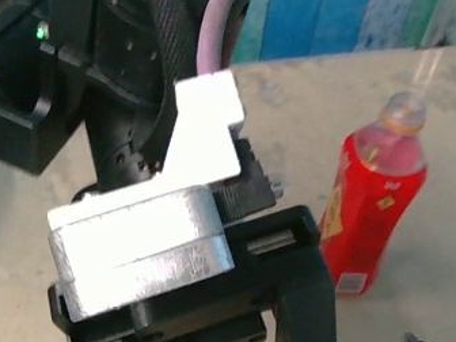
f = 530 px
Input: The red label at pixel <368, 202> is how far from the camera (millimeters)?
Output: Approx. 411 millimeters
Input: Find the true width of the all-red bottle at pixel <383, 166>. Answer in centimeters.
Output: Approx. 5.9 centimeters
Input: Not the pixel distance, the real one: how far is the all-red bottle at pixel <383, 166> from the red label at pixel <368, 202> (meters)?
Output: Approx. 0.035 meters
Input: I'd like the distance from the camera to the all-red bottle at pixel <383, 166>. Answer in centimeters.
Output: Approx. 39.0 centimeters
